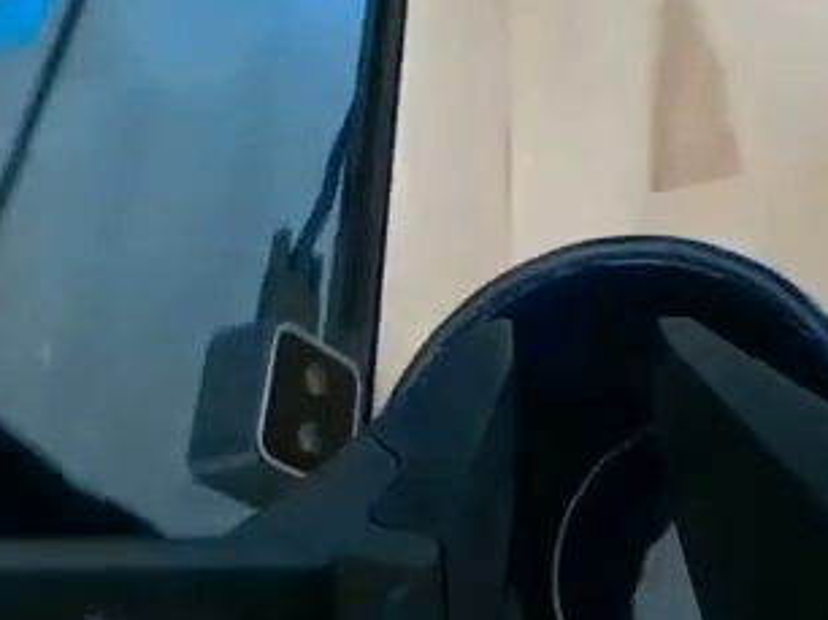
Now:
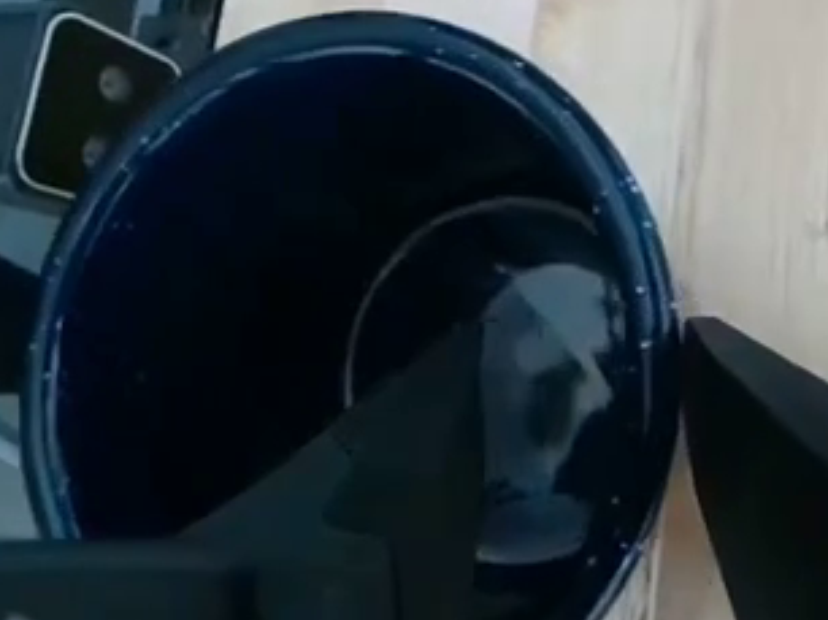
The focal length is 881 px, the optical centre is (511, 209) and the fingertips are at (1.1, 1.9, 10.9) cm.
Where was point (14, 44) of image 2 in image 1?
[245, 353]
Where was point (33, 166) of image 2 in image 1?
[270, 446]
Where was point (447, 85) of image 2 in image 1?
[655, 287]
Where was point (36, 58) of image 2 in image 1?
[267, 358]
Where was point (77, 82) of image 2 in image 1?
[291, 379]
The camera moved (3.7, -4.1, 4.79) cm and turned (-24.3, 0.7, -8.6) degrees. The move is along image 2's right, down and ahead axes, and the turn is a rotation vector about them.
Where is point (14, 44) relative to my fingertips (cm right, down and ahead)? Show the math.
Match in image 1: (245, 353)
Lens distortion: small
Without the rotation = (245, 353) rotated by (24.3, -0.7, 8.6) degrees = (234, -71)
Disparity in x = 234 − 14 = 220 px
Pixels from centre = 234 − 511 = -277 px
Depth = (focal length × move right − pixels from centre × move ahead) / disparity = (881 × 3.7 − (-277) × 4.79) / 220 = (3259.7 − (-1326.83)) / 220 = 4586.53 / 220 = 20.8 cm
Right of the camera = (x − centre x) × depth / focal length = (14 − 511) × 20.8 / 881 = -11.7 cm
Down from the camera = (y − centre y) × depth / focal length = (44 − 209) × 20.8 / 881 = -3.9 cm
Offset = (right, down, depth) − fingertips = (-11.7, -3.9, 20.8) − (1.1, 1.9, 10.9) = (-12.8, -5.8, 9.9) cm
Is that point where the fingertips would close? no
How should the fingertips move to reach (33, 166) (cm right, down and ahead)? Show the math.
Match in image 1: (270, 446)
Lens distortion: small
Without the rotation = (270, 446) rotated by (24.3, -0.7, 8.6) degrees = (257, 28)
Disparity in x = 257 − 33 = 224 px
Pixels from centre = 257 − 511 = -254 px
Depth = (focal length × move right − pixels from centre × move ahead) / disparity = (881 × 3.7 − (-254) × 4.79) / 224 = (3259.7 − (-1216.66)) / 224 = 4476.36 / 224 = 20.0 cm
Right of the camera = (x − centre x) × depth / focal length = (33 − 511) × 20.0 / 881 = -10.9 cm
Down from the camera = (y − centre y) × depth / focal length = (166 − 209) × 20.0 / 881 = -1.0 cm
Offset = (right, down, depth) − fingertips = (-10.9, -1.0, 20.0) − (1.1, 1.9, 10.9) = (-12.0, -2.9, 9.1) cm
Is that point where the fingertips would close? no
